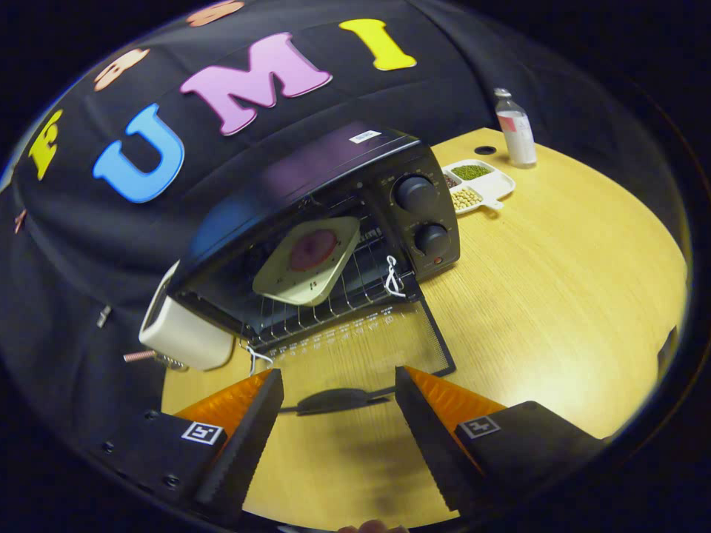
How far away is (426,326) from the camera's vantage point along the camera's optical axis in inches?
10.41

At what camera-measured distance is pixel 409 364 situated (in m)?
0.241

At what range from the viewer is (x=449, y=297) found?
0.277 m

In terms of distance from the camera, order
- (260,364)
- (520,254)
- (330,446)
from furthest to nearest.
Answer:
(260,364)
(520,254)
(330,446)

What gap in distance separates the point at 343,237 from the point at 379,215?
9.8cm

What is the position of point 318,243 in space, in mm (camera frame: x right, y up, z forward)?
(-50, 37, 325)

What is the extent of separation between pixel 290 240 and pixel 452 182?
12.42 inches

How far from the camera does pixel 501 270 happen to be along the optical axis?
0.266 meters

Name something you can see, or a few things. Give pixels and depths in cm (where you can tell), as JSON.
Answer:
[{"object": "light wooden table", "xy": [557, 296]}, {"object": "white appliance", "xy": [183, 334], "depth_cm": 29.9}, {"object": "round dark-red food", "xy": [312, 251], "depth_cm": 31.7}, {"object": "door handle", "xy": [336, 400]}, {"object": "clear bottle", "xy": [515, 130]}, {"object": "toaster oven", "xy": [327, 223], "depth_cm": 35.0}]

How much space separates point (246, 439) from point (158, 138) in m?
0.818

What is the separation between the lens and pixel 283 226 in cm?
19.8

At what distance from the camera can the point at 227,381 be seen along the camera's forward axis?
334 mm

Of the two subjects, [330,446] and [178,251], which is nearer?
[330,446]

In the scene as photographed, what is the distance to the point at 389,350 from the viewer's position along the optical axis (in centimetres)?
26.3

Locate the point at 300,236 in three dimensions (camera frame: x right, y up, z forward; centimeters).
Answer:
(-8.3, 5.3, 36.0)

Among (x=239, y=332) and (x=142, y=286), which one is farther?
(x=142, y=286)

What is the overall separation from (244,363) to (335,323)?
19.3 cm

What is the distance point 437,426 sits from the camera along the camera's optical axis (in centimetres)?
7.3
